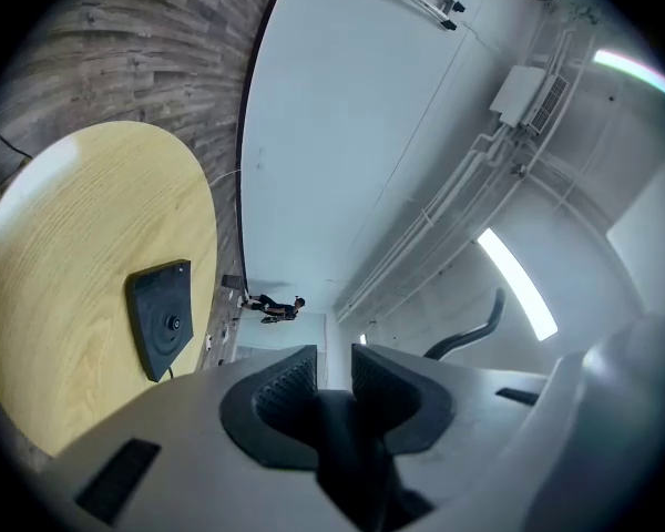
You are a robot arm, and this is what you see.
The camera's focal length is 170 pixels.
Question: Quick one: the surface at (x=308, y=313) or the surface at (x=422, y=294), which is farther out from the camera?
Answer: surface at (x=308, y=313)

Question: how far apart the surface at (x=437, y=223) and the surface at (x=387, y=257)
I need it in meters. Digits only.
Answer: 1.18

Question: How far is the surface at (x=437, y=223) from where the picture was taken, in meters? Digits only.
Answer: 2.82

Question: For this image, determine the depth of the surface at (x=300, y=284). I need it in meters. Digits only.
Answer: 4.30

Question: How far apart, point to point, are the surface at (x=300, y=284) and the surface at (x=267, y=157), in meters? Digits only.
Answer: 3.03

